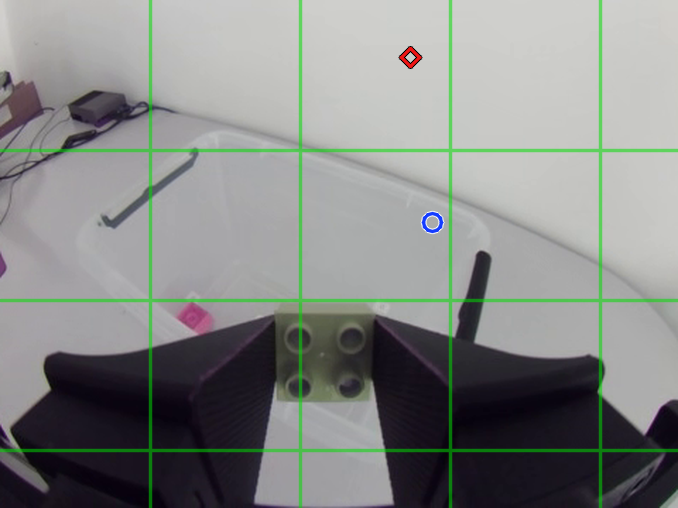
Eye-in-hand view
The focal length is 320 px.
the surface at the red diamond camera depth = 0.413 metres.
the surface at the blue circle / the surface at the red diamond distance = 0.318 metres.
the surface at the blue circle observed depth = 0.251 metres.
